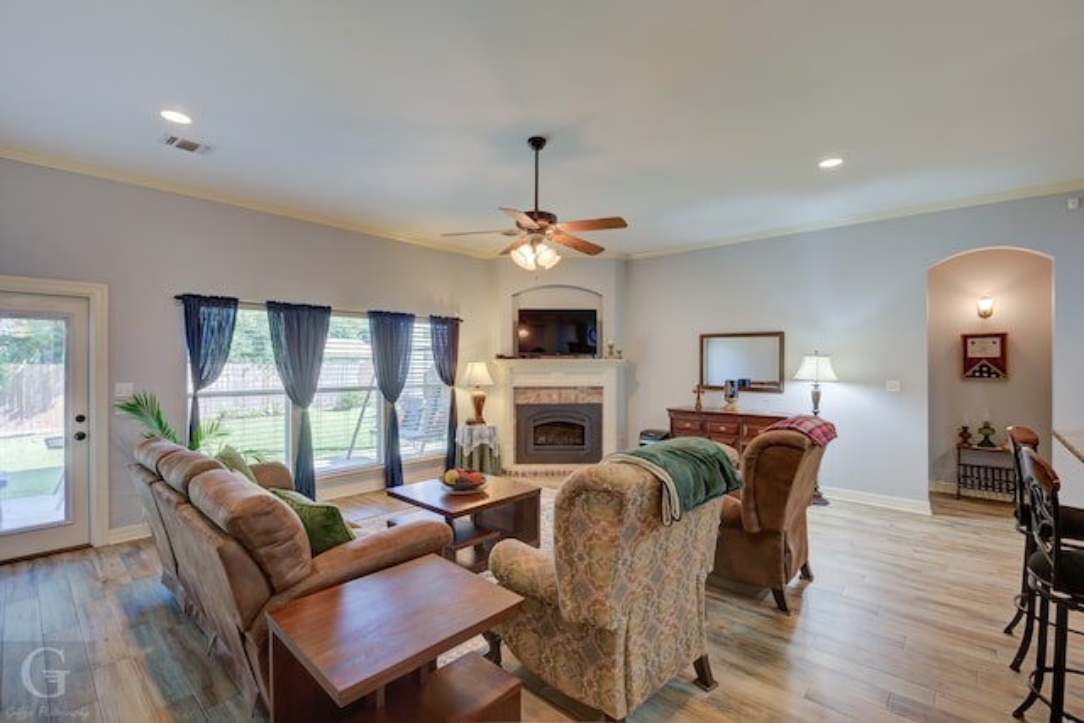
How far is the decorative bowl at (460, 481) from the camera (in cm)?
364.4
